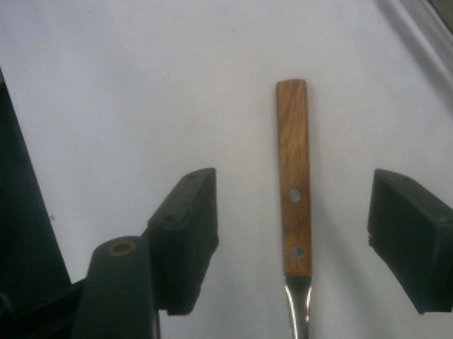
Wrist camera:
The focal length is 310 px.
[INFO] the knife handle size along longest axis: 10 centimetres
